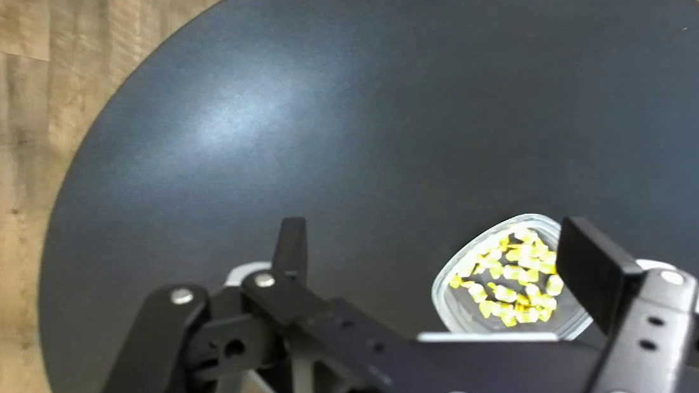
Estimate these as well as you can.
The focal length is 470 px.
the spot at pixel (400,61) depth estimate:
51.4 centimetres
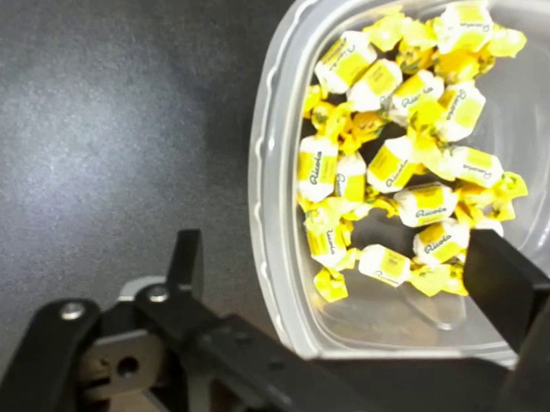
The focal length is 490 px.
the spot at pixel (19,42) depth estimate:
19.9 centimetres
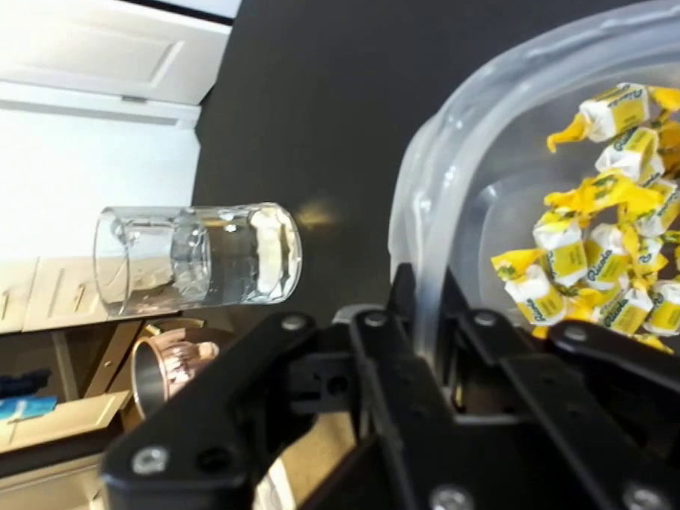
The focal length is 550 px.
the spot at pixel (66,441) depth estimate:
442.9 centimetres
